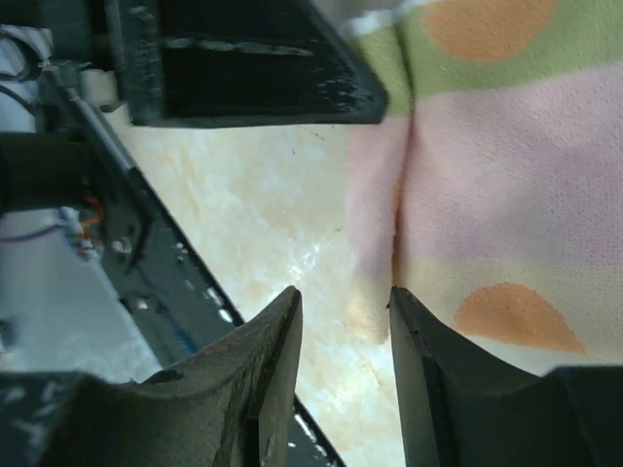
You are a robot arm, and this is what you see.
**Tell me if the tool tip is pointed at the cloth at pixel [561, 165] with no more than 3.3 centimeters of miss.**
no

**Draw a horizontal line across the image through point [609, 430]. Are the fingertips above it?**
yes

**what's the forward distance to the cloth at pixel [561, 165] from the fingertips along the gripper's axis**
23 millimeters

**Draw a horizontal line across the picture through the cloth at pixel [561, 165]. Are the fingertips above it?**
no

